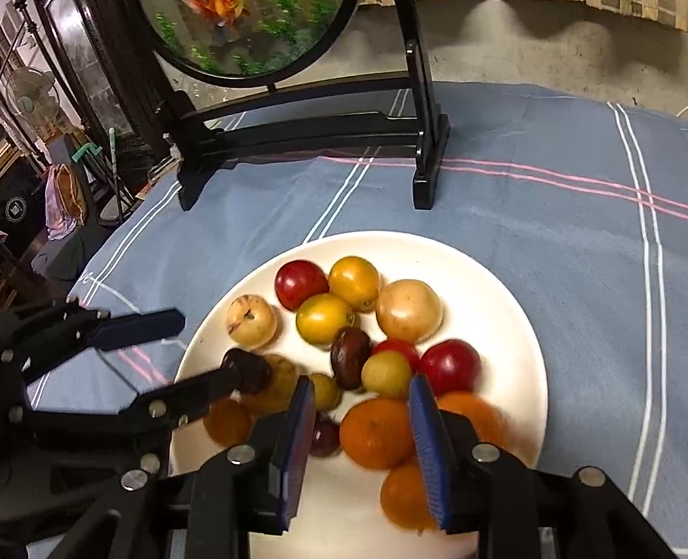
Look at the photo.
camera-to-plate @ column 344, row 555 distance: 16.4 cm
the oranges @ column 377, row 432 depth: 18.1 cm
